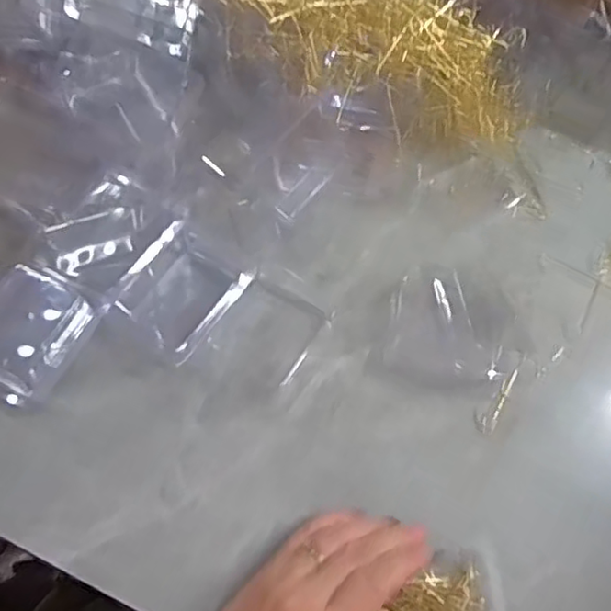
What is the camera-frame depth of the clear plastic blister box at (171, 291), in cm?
44.5
